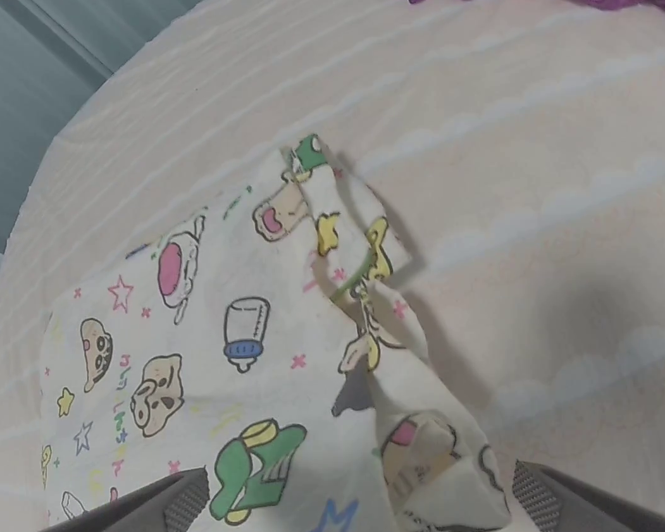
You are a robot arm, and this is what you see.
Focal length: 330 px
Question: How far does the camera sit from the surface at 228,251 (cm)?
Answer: 16.5 cm

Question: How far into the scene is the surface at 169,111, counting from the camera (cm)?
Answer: 41.7 cm

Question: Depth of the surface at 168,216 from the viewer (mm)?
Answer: 279 mm

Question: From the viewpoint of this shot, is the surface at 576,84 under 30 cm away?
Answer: yes

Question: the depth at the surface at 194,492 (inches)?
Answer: 3.0 in

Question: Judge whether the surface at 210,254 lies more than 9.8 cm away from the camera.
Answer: yes

